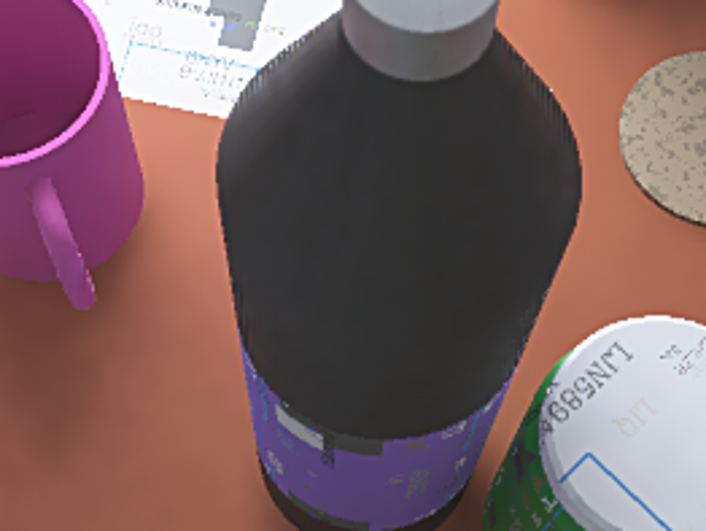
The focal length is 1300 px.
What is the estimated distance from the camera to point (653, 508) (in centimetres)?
37.5

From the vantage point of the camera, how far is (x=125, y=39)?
0.602 meters

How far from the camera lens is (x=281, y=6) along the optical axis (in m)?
0.612

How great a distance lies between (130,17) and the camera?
607 mm

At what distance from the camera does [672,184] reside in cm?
57.4

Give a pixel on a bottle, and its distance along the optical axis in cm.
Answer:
(392, 230), 27.7 cm
